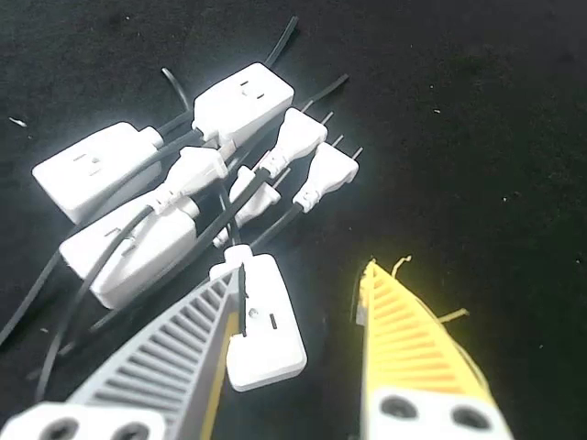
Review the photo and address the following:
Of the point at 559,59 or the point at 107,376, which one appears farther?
the point at 559,59

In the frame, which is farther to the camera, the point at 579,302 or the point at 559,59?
the point at 559,59

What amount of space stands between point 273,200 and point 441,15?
8.78 inches

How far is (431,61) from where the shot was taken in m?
0.289

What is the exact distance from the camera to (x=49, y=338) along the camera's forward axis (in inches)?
6.86

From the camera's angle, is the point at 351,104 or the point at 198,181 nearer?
the point at 198,181

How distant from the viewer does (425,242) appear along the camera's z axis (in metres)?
0.214

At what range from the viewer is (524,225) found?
22.4cm

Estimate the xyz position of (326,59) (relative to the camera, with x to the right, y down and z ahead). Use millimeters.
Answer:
(29, -105, 283)

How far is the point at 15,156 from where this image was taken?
0.728 ft

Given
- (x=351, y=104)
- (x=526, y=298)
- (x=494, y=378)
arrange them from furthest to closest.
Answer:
1. (x=351, y=104)
2. (x=526, y=298)
3. (x=494, y=378)

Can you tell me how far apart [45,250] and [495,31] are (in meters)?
0.330

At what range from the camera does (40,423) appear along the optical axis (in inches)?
2.68

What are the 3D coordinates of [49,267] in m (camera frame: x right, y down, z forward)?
(-0.103, 0.024, 0.185)

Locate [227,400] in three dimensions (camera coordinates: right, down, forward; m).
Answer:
(-0.022, 0.076, 0.170)

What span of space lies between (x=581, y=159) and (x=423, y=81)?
10.6cm

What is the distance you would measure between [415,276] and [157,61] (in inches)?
8.14

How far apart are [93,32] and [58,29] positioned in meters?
0.023

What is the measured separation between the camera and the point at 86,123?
0.241 meters

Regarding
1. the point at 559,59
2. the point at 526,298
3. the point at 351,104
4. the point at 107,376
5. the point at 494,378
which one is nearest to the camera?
the point at 107,376

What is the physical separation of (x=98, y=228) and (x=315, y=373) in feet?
0.363

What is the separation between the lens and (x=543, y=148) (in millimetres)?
254

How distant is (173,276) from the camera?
0.179 meters
